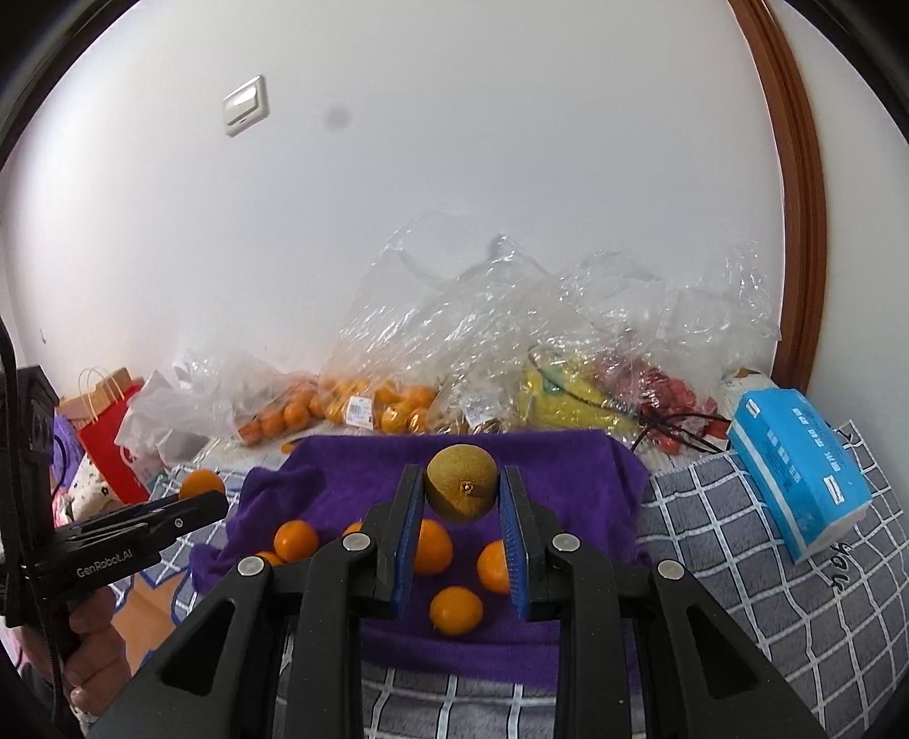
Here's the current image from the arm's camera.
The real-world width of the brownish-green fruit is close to 0.9 in.
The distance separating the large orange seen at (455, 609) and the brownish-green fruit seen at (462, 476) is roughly 5.4 in.
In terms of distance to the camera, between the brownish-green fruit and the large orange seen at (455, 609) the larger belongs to the large orange.
